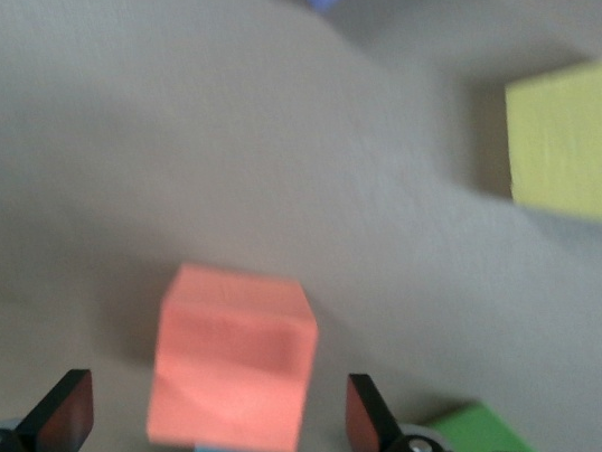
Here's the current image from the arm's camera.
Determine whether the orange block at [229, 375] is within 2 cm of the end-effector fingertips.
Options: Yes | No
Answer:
Yes
